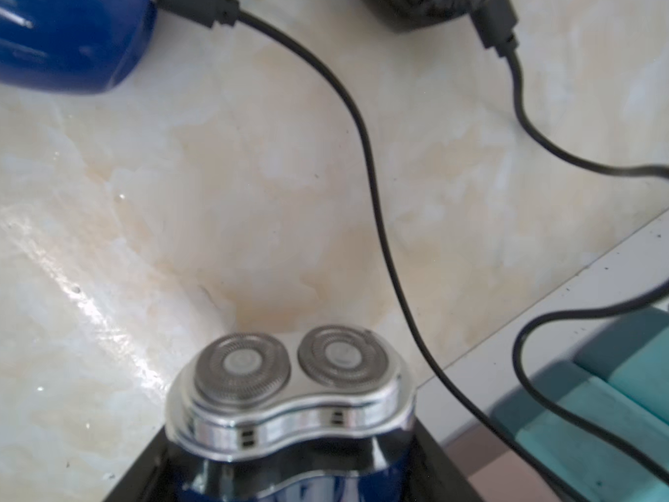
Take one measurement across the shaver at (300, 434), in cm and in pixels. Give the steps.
Actual size ≈ 4.8 cm
Edges: (165, 434), (413, 434)
Apparent size = 413 − 165 = 248 px
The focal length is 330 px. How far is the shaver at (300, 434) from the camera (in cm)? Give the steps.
Depth = focal length × actual size / apparent size = 330 × 4.8 / 248 = 6.4 cm
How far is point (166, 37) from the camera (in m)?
0.089
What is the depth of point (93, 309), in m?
0.107
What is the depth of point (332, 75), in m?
0.102
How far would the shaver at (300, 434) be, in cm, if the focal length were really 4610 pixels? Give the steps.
Depth = focal length × actual size / apparent size = 4610 × 4.8 / 248 = 89.2 cm
